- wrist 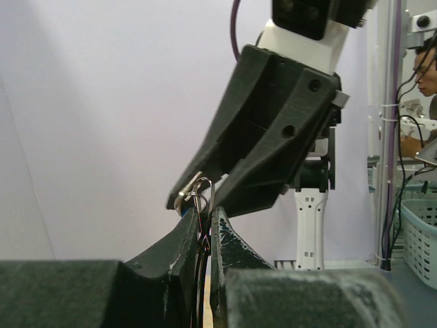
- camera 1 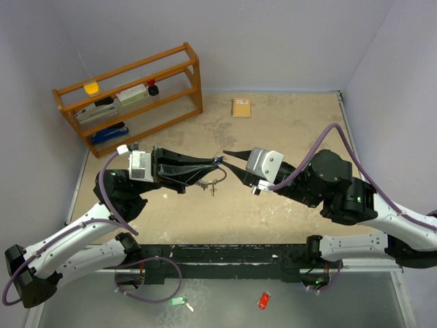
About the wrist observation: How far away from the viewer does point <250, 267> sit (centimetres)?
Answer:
Around 7.3 cm.
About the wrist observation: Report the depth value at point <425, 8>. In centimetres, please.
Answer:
Around 57.3 cm.
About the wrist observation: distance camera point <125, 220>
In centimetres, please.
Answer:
Around 85.1 cm.
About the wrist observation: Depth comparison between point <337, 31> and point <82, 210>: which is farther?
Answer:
Point <82, 210>.
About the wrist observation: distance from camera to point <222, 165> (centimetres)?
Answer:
Around 19.3 cm.
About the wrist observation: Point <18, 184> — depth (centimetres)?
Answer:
Around 81.1 cm.
